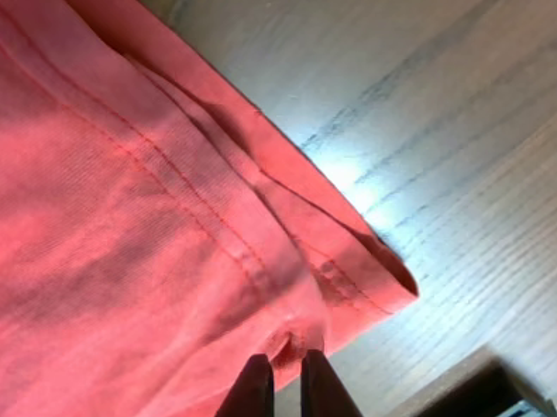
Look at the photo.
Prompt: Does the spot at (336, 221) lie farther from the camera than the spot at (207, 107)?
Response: Yes.

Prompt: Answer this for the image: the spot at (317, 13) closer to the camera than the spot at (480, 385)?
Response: Yes.

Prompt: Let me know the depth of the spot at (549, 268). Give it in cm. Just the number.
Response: 19.8

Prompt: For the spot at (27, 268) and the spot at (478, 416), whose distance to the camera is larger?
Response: spot at (478, 416)

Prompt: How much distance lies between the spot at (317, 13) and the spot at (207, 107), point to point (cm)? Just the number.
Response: 4.0

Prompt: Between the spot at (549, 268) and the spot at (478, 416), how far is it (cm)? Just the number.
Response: 8.6

